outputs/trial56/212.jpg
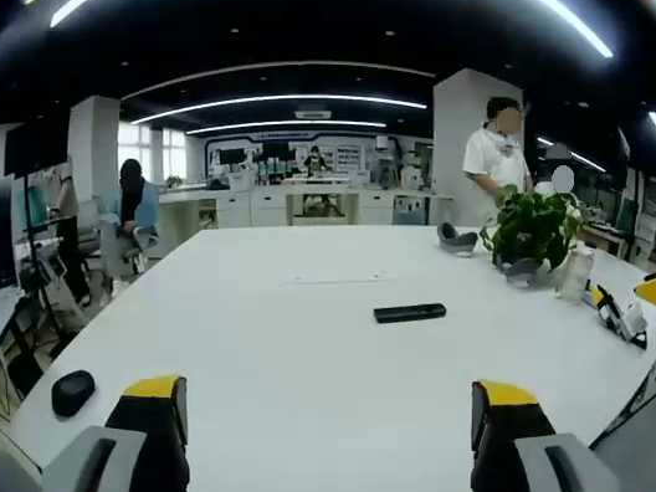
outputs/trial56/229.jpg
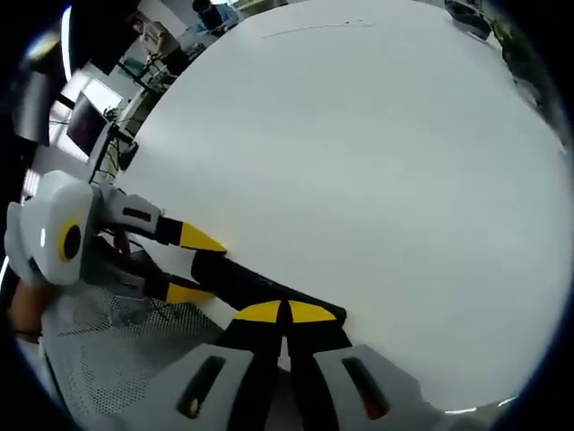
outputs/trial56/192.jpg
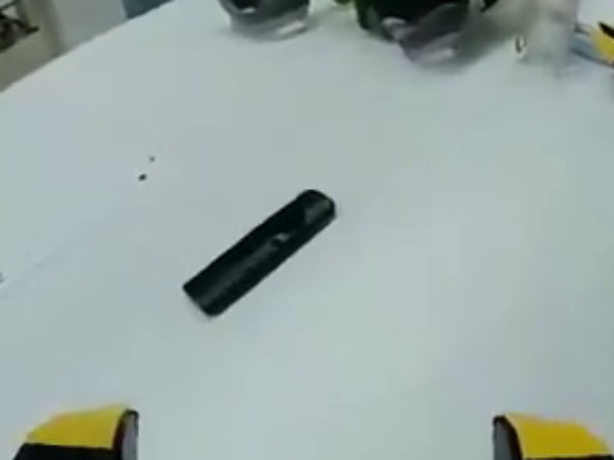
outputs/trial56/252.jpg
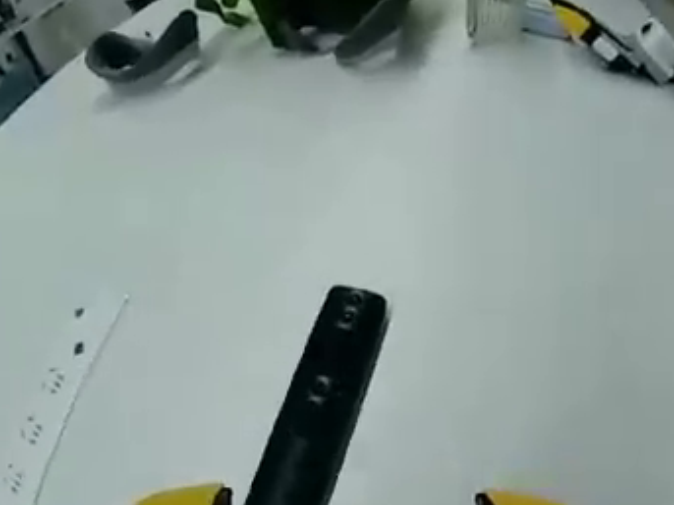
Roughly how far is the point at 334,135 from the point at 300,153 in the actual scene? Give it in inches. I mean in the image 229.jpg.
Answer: 1.6 inches
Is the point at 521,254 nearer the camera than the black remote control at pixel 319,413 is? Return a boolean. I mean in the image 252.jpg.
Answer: False
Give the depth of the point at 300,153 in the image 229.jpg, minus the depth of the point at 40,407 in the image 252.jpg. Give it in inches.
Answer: -2.2 inches
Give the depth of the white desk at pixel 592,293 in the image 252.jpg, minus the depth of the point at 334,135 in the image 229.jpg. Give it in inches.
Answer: 2.8 inches
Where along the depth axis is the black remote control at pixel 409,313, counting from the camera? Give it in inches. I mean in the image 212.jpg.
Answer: 18.7 inches
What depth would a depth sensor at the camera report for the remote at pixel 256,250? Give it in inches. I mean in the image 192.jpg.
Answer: 14.9 inches
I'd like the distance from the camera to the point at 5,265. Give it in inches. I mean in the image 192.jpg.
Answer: 16.2 inches
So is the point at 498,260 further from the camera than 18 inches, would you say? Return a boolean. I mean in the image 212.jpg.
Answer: True
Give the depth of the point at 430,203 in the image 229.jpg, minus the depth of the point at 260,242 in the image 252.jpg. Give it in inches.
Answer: -7.0 inches
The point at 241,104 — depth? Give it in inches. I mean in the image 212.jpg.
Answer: 128.6 inches
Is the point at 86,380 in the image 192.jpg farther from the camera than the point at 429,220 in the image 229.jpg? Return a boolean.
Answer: True
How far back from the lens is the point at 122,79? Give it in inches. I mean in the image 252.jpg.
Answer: 17.6 inches
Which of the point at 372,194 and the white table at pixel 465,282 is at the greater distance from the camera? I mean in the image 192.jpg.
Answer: The point at 372,194
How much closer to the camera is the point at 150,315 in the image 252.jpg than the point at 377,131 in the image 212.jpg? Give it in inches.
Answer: 147.4 inches
